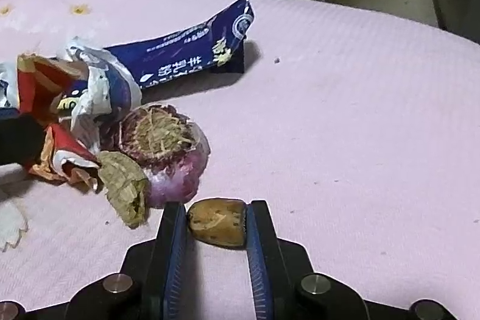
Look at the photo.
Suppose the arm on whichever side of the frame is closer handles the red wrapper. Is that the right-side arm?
no
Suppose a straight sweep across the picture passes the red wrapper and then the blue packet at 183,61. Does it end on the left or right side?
right
